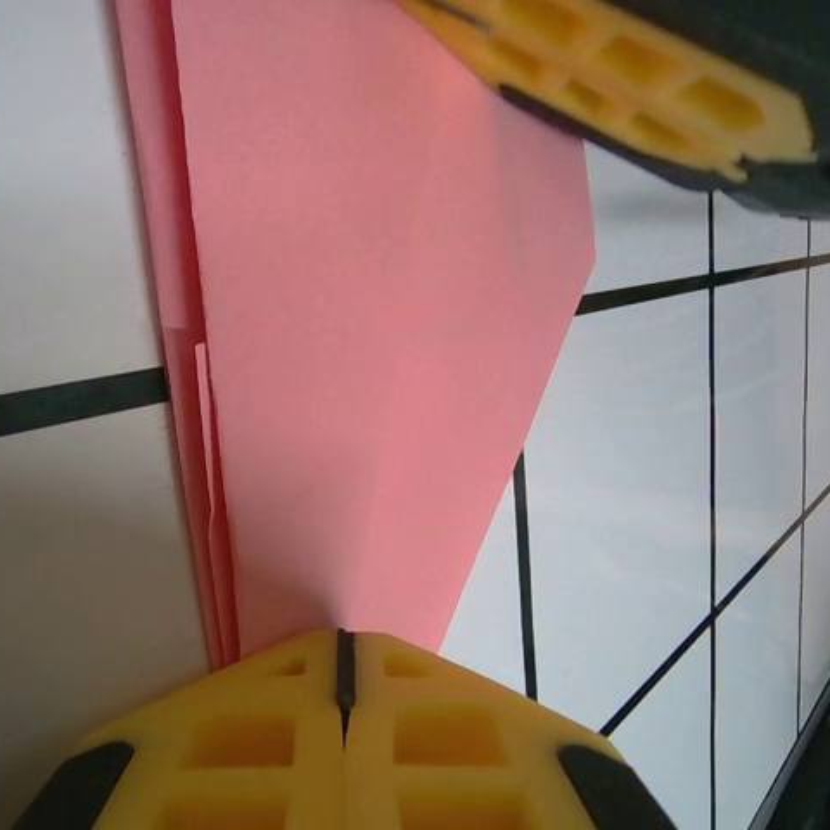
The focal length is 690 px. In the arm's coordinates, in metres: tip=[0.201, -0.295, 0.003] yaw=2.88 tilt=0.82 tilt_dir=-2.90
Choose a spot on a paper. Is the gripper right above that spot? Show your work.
Paper: at (393, 237)
Where the gripper would land: (323, 658)
Error right in the image ~ 0.013 m
Error up in the image ~ 0.059 m
Image right, in the arm's axes = (cos(yaw), sin(yaw)) = (cos(2.88), sin(2.88)) = (-0.966, 0.259)
Image up, in the arm's axes = (-sin(yaw), cos(yaw)) = (-0.259, -0.966)
Move = error right * image right + error up * image up = 0.013 * (-0.966, 0.259) + 0.059 * (-0.259, -0.966) = (-0.028, -0.054) m
Target = tip + move = (0.201, -0.295) + (-0.028, -0.054) = (0.173, -0.349) m
Length of the move = sqrt((-0.028)**2 + (-0.054)**2) = 0.061 m
Lined up (within 0.02 m)? 0.061 >= 0.02, so no
